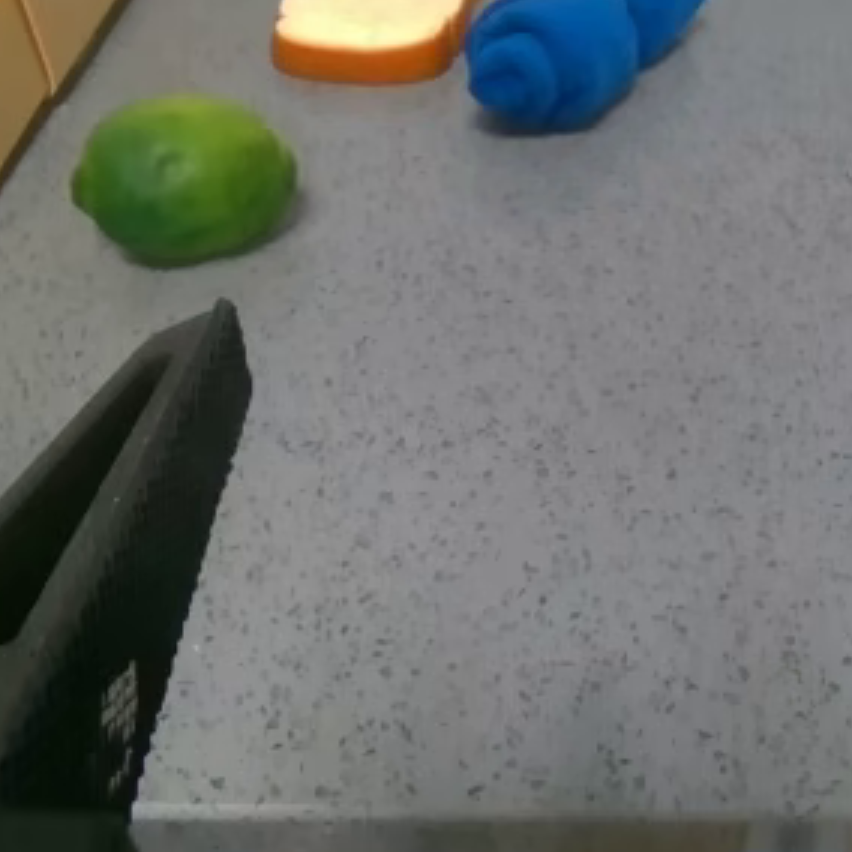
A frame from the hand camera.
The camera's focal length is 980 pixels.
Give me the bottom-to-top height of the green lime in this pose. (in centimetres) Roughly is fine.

6 centimetres

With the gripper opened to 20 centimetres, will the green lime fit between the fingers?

yep

